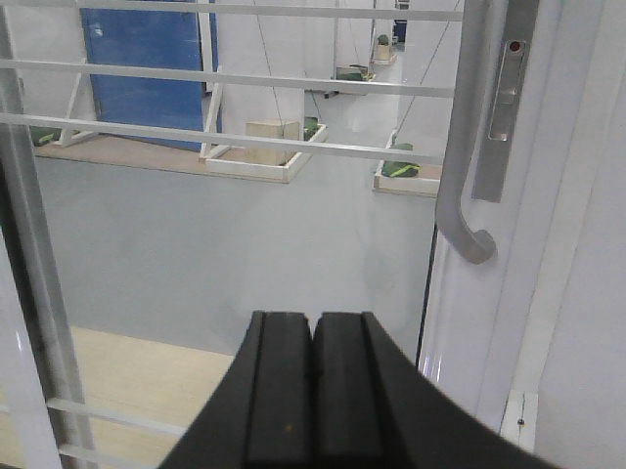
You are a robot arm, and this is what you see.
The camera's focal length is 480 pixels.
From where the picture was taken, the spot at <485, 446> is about 6.8 centimetres away.
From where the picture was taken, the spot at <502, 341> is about 53.1 centimetres away.
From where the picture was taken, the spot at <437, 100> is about 45.7 centimetres away.
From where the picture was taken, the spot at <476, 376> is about 55.6 centimetres away.
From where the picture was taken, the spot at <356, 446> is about 7.3 centimetres away.
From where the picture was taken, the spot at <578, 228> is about 46.8 centimetres away.
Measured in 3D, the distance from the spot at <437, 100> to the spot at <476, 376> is 31.8 centimetres.
